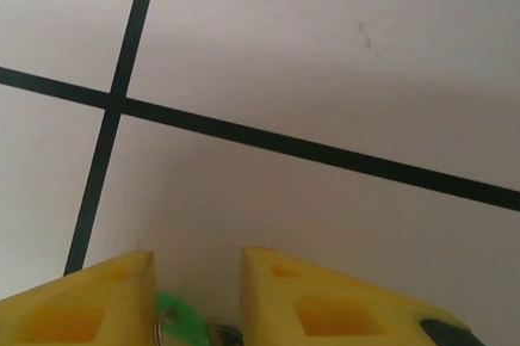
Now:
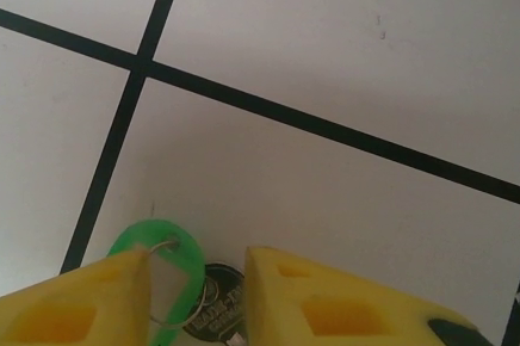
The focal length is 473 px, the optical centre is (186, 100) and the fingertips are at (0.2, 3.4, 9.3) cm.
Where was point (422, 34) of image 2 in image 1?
[413, 37]
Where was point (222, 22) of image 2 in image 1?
[193, 49]
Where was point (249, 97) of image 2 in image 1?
[228, 125]
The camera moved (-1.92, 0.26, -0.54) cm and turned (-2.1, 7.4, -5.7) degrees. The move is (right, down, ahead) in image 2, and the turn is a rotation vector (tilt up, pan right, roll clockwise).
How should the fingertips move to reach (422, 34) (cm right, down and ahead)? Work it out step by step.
Same point in image 1: (413, 37)
Lens distortion: small
Without the rotation = (413, 37) rotated by (2.1, -7.4, 5.7) degrees = (348, 42)
Disparity in x = 348 - 422 = -74 px
Pixels from centre = 348 - 186 = 162 px
Depth = (focal length * move right - pixels from centre * move ahead) / disparity = (473 * (-1.92) - 162 * (-0.54)) / (-74) = (-908.16 - (-87.48)) / (-74) = -820.68 / (-74) = 11.1 cm
Right of the camera = (x - centre x) * depth / focal length = (422 - 186) * 11.1 / 473 = 5.5 cm
Down from the camera = (y - centre y) * depth / focal length = (34 - 100) * 11.1 / 473 = -1.5 cm
From the fingertips = (right, down, depth) - fingertips = (5.5, -1.5, 11.1) - (0.2, 3.4, 9.3) = (5.3, -4.9, 1.8) cm
Between the fingers? no
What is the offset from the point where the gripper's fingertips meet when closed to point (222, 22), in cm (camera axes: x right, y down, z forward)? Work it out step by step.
Same point in image 1: (193, 49)
Lens distortion: small
Without the rotation = (193, 49) rotated by (2.1, -7.4, 5.7) degrees = (138, 29)
Disparity in x = 138 - 222 = -84 px
Pixels from centre = 138 - 186 = -48 px
Depth = (focal length * move right - pixels from centre * move ahead) / disparity = (473 * (-1.92) - (-48) * (-0.54)) / (-84) = (-908.16 - 25.92) / (-84) = -934.08 / (-84) = 11.1 cm
Right of the camera = (x - centre x) * depth / focal length = (222 - 186) * 11.1 / 473 = 0.8 cm
Down from the camera = (y - centre y) * depth / focal length = (22 - 100) * 11.1 / 473 = -1.8 cm
From the fingertips = (right, down, depth) - fingertips = (0.8, -1.8, 11.1) - (0.2, 3.4, 9.3) = (0.6, -5.2, 1.8) cm
Between the fingers? no
